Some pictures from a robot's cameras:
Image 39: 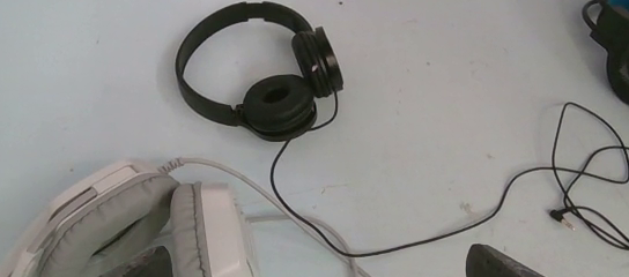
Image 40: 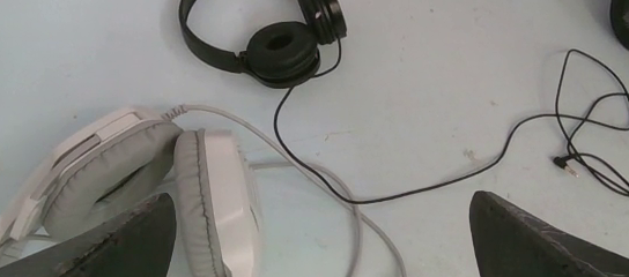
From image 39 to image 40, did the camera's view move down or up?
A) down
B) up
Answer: A)
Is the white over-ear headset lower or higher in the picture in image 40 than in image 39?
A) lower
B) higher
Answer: B)
